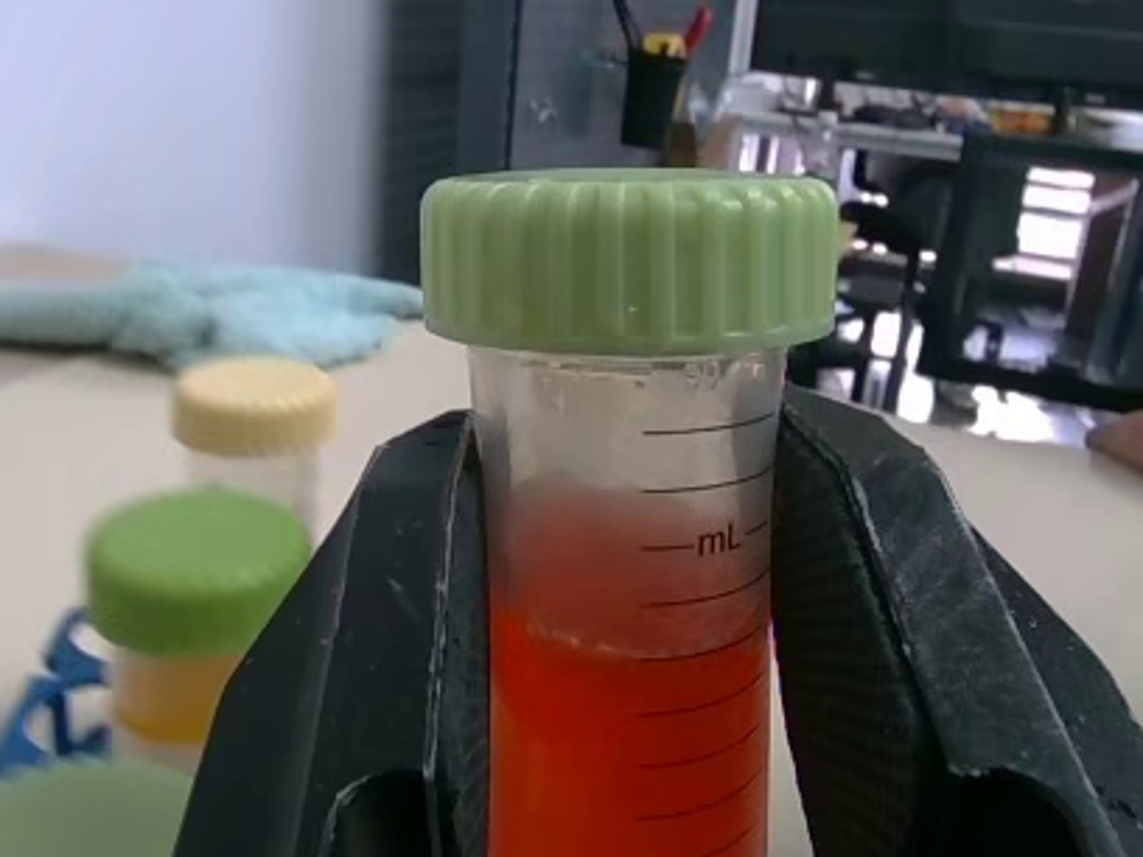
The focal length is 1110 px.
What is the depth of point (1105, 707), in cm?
6.2
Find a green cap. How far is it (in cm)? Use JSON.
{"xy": [648, 264], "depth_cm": 7.5}
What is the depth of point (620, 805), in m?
0.090
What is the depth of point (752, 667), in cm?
9.2
